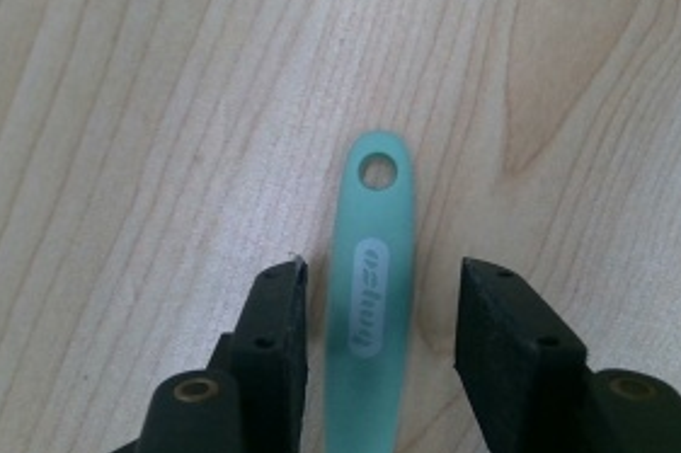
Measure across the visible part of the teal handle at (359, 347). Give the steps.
Physical span ≈ 1.7 cm
Edge pixels: (328, 346), (406, 349)
Span in pixels = √((406 − 328)² + (349 − 346)²) = 78 px
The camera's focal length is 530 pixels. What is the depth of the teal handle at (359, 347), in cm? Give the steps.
Depth = focal length × physical span / span in pixels = 530 × 1.7 / 78 = 11.6 cm
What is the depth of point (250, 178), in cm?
11.7
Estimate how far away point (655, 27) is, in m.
0.108
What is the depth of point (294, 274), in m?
0.090
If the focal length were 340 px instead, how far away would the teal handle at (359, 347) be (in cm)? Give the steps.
Depth = focal length × physical span / span in pixels = 340 × 1.7 / 78 = 7.4 cm
